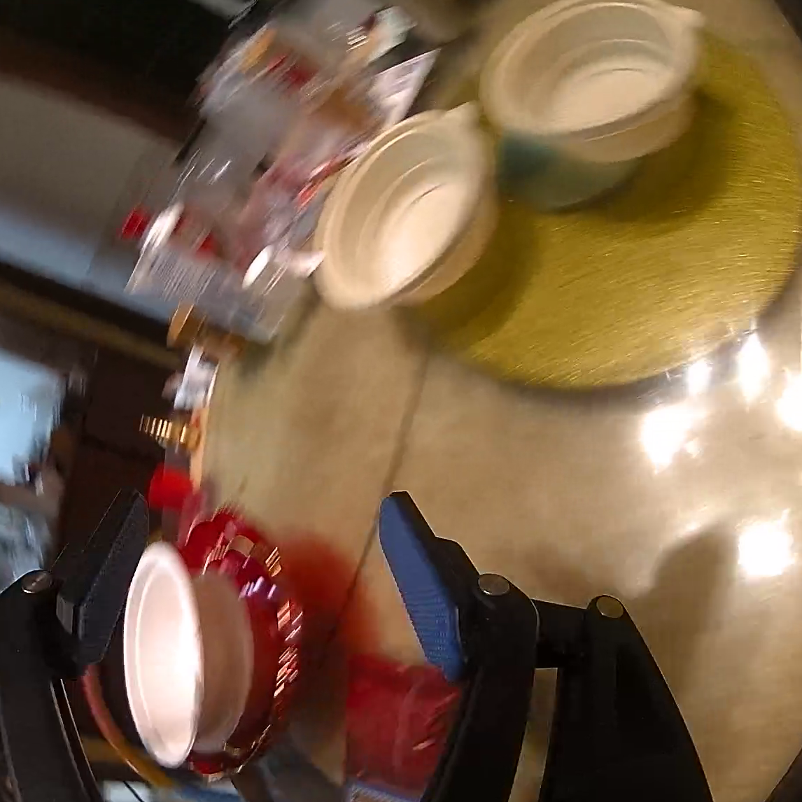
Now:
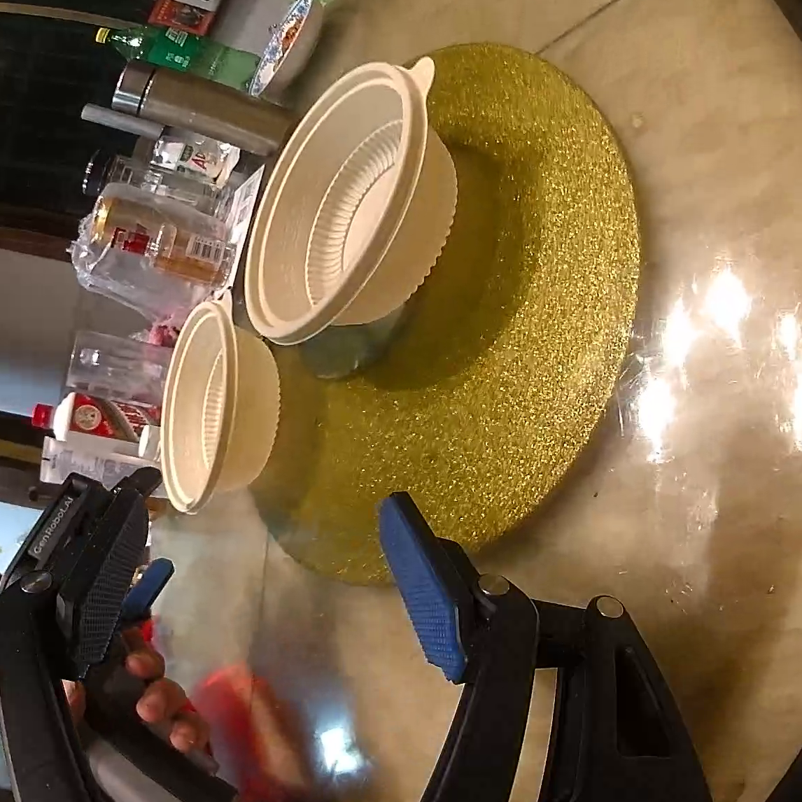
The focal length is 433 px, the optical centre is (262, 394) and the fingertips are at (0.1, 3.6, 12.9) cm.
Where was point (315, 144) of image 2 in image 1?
[560, 29]
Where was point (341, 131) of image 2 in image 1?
[577, 30]
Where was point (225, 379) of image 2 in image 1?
[449, 179]
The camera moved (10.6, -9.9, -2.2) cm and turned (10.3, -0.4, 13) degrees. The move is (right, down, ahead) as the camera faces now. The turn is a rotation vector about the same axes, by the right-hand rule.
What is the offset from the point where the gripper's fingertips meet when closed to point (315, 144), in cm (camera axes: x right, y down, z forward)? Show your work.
Same point in image 1: (560, 29)
Lens distortion: too large to triangulate
Estimated depth ≈ 21.7 cm
Right of the camera ≈ 3.1 cm
Down from the camera ≈ -14.4 cm
Offset = (right, down, depth) − fingertips = (3.1, -14.4, 21.7) − (0.1, 3.6, 12.9) = (3.0, -18.0, 8.8) cm
Would closing now pinch that exact spot? no
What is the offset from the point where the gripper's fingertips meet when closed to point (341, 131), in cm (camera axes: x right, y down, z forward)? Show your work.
Same point in image 1: (577, 30)
Lens distortion: too large to triangulate
Estimated depth ≈ 20.4 cm
Right of the camera ≈ 4.4 cm
Down from the camera ≈ -14.5 cm
Offset = (right, down, depth) − fingertips = (4.4, -14.5, 20.4) − (0.1, 3.6, 12.9) = (4.3, -18.1, 7.5) cm
Would closing now pinch that exact spot? no
